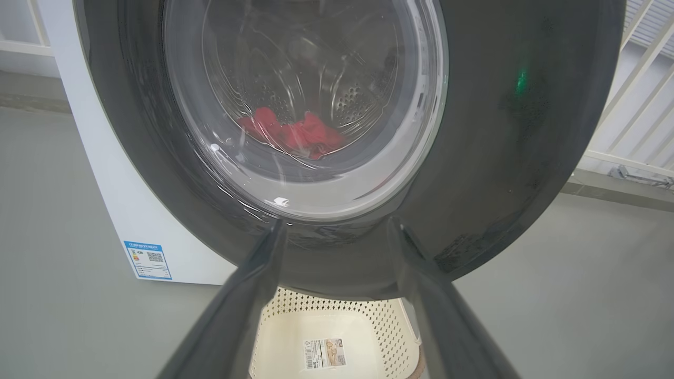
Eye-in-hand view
Pixel column 67, row 193 lies at roughly 0.695 m from the camera.
When pixel column 181, row 166 and pixel column 63, row 275 are compared by camera distance, the farther is pixel column 63, row 275.
The picture puts pixel column 177, row 133 at a depth of 0.342 m.
Judging by eye, pixel column 74, row 298 is 0.494 m from the camera.
The distance between the lens and pixel column 179, row 325 is 0.494 m.
